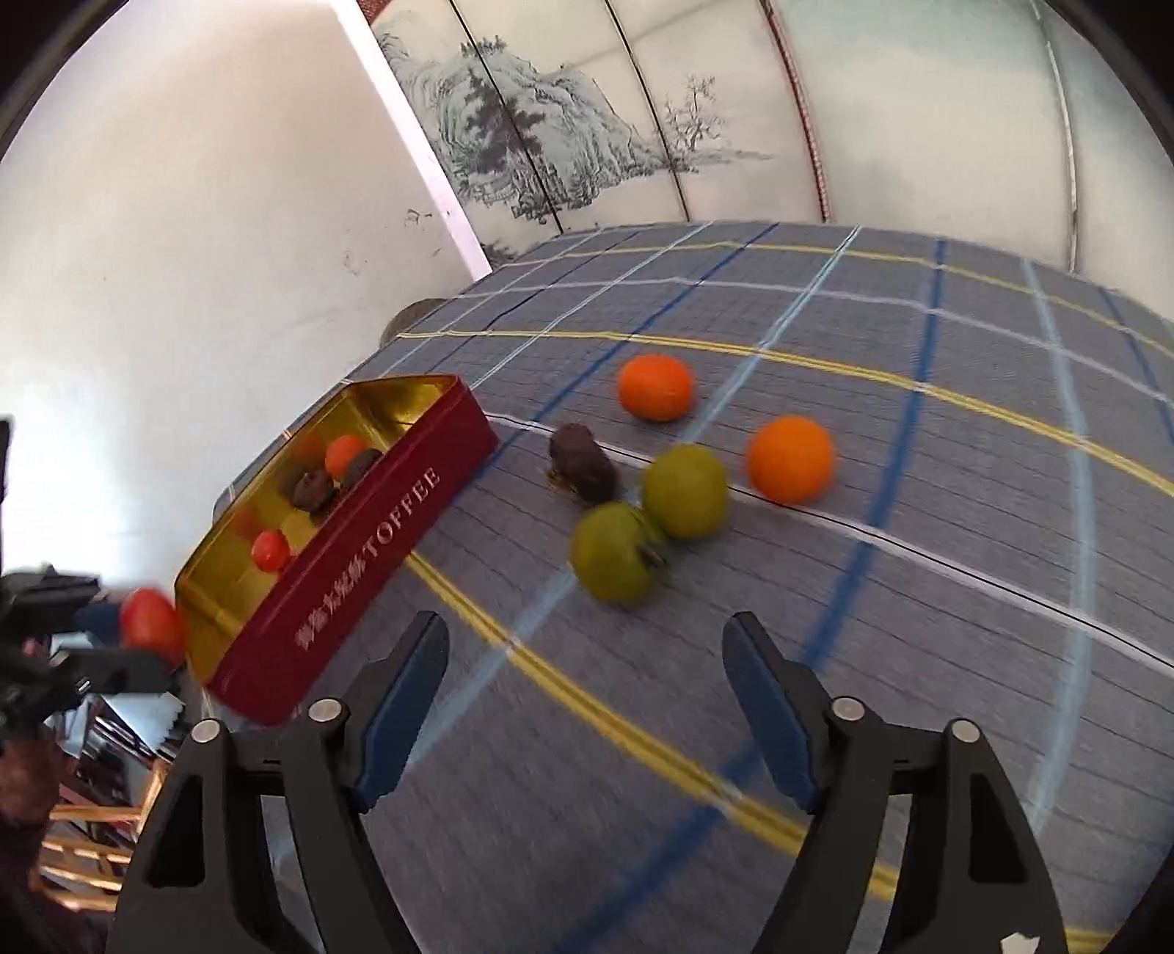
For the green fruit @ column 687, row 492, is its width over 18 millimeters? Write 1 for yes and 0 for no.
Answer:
1
